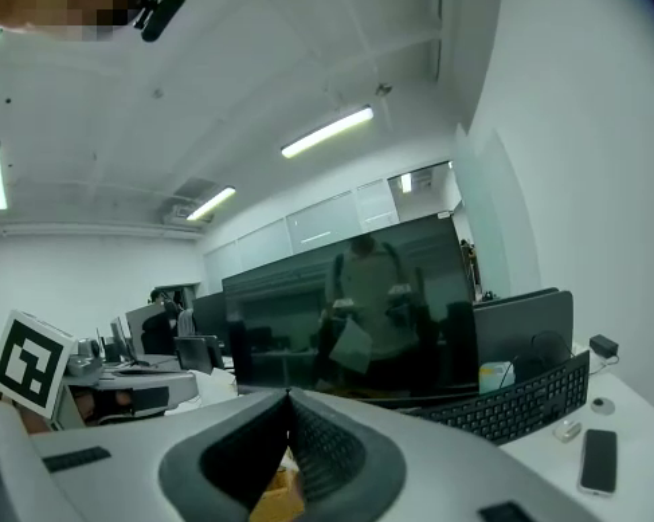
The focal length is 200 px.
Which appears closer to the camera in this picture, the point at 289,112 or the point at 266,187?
the point at 289,112

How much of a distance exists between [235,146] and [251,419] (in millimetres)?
3549

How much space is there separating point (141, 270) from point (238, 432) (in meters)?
4.441

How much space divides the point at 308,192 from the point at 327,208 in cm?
40.5

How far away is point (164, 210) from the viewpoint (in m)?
3.363

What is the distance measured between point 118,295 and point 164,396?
4157 millimetres

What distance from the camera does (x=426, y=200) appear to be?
108.97 inches

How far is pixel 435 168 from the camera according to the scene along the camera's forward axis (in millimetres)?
2622

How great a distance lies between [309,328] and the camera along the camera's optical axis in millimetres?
442

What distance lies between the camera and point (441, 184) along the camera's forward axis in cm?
267.5

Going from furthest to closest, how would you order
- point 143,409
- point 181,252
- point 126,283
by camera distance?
point 181,252
point 126,283
point 143,409

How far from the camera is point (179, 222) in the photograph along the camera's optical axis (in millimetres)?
3414

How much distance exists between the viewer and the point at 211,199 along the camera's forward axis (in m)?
2.762

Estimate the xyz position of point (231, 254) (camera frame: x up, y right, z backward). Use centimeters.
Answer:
(16.0, -181.8, -362.1)

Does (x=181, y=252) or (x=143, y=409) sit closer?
(x=143, y=409)

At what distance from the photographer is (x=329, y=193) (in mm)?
2960

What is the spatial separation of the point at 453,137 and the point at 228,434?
3.335 m

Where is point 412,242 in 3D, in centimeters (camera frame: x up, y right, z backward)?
(3.8, 16.7, -39.1)

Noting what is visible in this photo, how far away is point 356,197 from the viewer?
9.324 feet

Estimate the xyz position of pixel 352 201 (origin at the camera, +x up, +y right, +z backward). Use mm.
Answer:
(830, 366, -2859)

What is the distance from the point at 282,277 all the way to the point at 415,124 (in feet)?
10.165

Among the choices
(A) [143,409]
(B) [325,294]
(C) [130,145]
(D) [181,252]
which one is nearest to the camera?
(A) [143,409]

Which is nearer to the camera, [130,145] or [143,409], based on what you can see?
[143,409]
